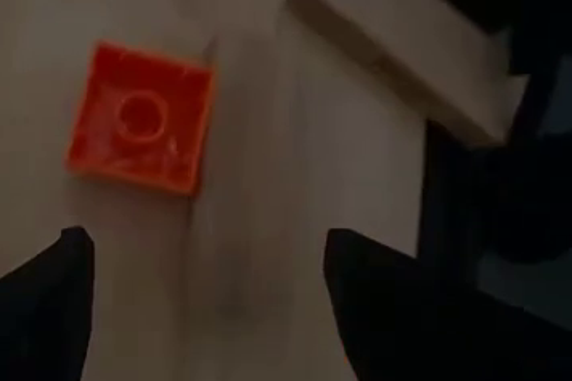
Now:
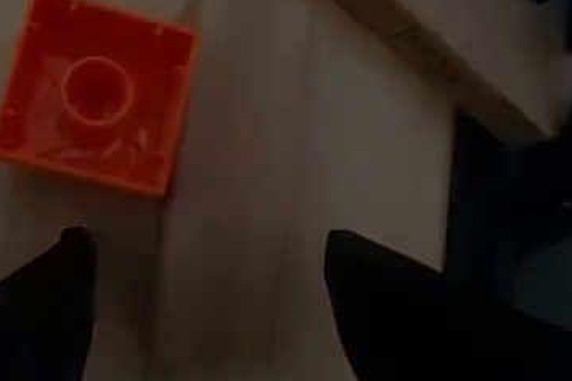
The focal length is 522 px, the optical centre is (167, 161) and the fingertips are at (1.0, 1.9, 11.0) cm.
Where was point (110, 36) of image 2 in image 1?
[152, 73]
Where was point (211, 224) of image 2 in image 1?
[227, 215]
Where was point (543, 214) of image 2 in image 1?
[503, 209]
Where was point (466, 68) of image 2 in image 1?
[430, 89]
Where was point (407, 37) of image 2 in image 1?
[381, 66]
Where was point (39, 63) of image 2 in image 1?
[103, 92]
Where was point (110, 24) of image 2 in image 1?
[152, 65]
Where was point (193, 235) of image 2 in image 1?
[214, 223]
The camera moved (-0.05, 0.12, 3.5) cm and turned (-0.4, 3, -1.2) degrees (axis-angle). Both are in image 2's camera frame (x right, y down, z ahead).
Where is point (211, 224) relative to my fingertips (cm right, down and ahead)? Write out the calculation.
Match in image 1: (227, 215)
Lens distortion: small
Corrected for the turn = (227, 215) rotated by (0.4, -3, 1.2) degrees = (198, 212)
Shift in x = 198 - 211 = -13 px
Pixels from centre = 198 - 167 = 31 px
Depth = (focal length · move right - pixels from centre · move ahead) / shift = (522 · (-0.05) - 31 · 3.5) / (-13) = (-26.1 - 108.5) / (-13) = -134.6 / (-13) = 10.4 cm
Right of the camera = (x - centre x) · depth / focal length = (211 - 167) · 10.4 / 522 = 0.9 cm
Down from the camera = (y - centre y) · depth / focal length = (224 - 161) · 10.4 / 522 = 1.3 cm
Offset = (right, down, depth) - fingertips = (0.9, 1.3, 10.4) - (1.0, 1.9, 11.0) = (-0.1, -0.6, -0.6) cm
Between the fingers? yes
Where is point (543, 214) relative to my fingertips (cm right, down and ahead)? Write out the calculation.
Match in image 1: (503, 209)
Lens distortion: small
Corrected for the turn = (503, 209) rotated by (0.4, -3, 1.2) degrees = (464, 210)
Shift in x = 464 - 543 = -79 px
Pixels from centre = 464 - 167 = 297 px
Depth = (focal length · move right - pixels from centre · move ahead) / shift = (522 · (-0.05) - 297 · 3.5) / (-79) = (-26.1 - 1039.5) / (-79) = -1065.6 / (-79) = 13.5 cm
Right of the camera ≈ 9.9 cm
Down from the camera ≈ 1.4 cm
Offset = (right, down, depth) - fingertips = (9.9, 1.4, 13.5) - (1.0, 1.9, 11.0) = (8.9, -0.5, 2.5) cm
Between the fingers? no
